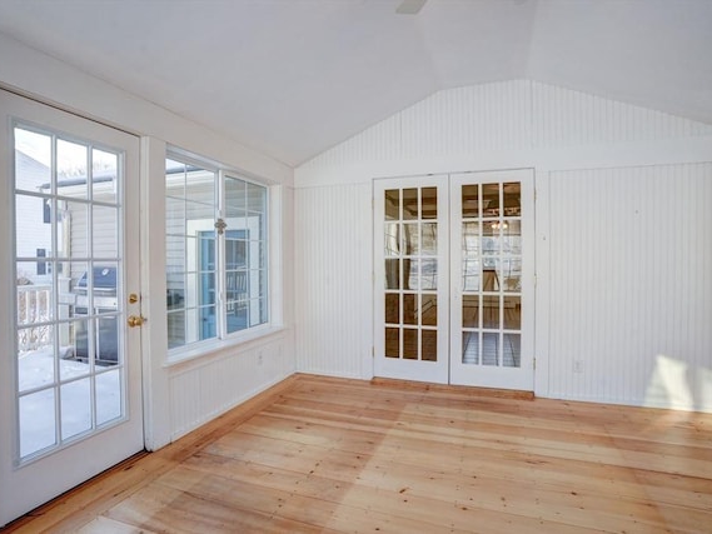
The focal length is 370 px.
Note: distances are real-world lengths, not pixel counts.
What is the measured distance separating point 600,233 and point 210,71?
3.48 metres

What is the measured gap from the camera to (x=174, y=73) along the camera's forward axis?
239cm

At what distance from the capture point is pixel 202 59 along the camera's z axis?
2367 mm

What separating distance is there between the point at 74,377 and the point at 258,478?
49.1 inches

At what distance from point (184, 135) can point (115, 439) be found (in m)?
2.18

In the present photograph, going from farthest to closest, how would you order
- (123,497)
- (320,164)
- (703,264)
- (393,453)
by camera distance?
1. (320,164)
2. (703,264)
3. (393,453)
4. (123,497)

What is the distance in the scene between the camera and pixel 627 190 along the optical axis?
10.8 feet

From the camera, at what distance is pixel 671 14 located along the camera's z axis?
2.11 meters

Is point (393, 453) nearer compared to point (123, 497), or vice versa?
point (123, 497)

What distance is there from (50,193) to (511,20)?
3252 millimetres

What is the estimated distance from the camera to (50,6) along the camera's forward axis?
1742 millimetres

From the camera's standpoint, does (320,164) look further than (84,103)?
Yes

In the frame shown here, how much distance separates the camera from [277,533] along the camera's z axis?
72.3 inches

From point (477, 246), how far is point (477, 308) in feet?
2.05

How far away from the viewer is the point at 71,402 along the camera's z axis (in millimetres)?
2210

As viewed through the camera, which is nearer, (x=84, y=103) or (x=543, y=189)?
(x=84, y=103)

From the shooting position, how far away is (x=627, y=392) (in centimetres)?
331

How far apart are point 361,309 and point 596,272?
234 centimetres

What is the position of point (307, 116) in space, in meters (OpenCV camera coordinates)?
(-0.45, -1.40, 3.45)

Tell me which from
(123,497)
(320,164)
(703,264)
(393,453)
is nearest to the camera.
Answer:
(123,497)

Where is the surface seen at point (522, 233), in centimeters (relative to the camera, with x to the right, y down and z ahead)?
(165, -33, 361)

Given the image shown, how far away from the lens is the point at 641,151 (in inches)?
127

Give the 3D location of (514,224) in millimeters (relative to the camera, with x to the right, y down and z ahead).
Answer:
(1589, -425, 3655)
